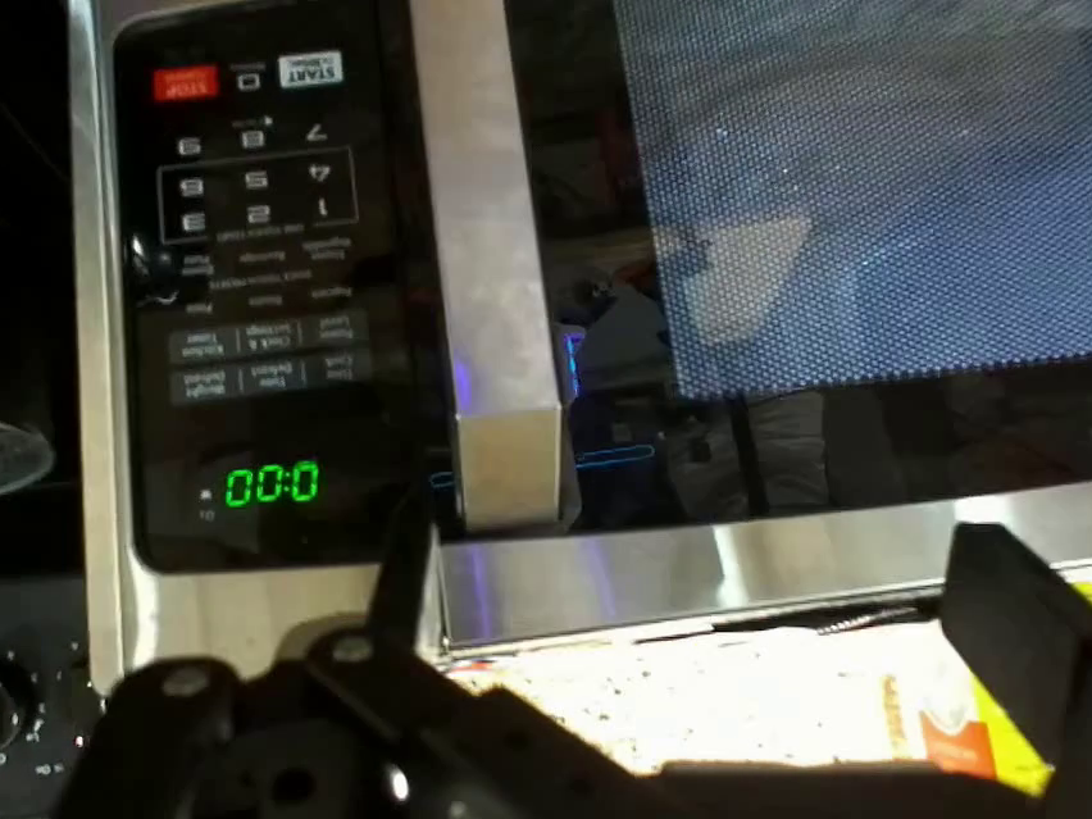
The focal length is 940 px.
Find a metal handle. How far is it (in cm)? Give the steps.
Pixel: (504, 380)
Opposite edges: (440, 266), (538, 256)
Apparent size = √((538 − 440)² + (266 − 256)²) = 99 px
True size ≈ 2.4 cm
Distance from the camera = focal length × true size ÷ apparent size = 940 × 2.4 ÷ 99 = 22.8 cm
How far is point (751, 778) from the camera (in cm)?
9.6
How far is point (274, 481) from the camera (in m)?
0.277
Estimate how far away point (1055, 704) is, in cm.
12.9
